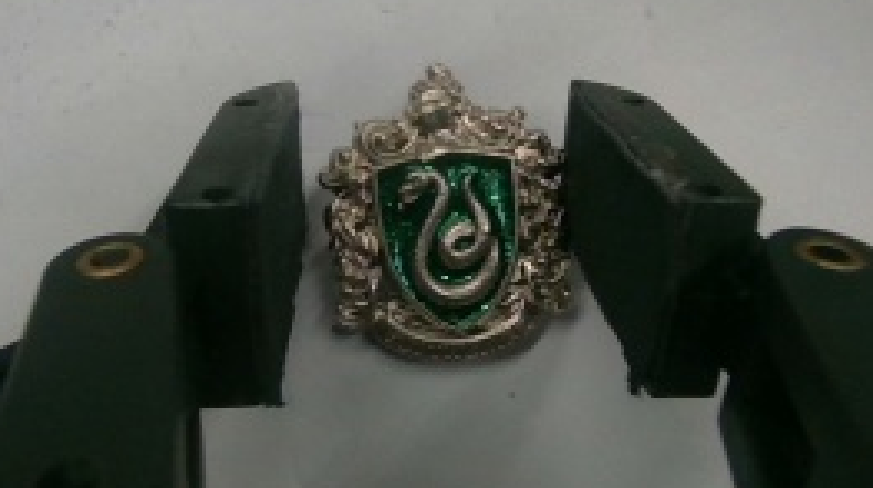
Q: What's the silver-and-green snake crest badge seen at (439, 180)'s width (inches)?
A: 1.2 in
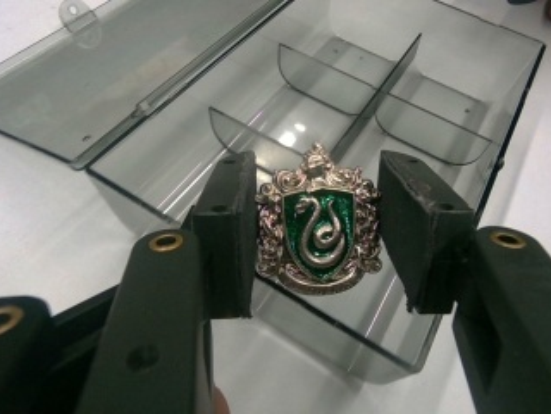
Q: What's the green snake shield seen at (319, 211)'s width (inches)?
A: 0.7 in
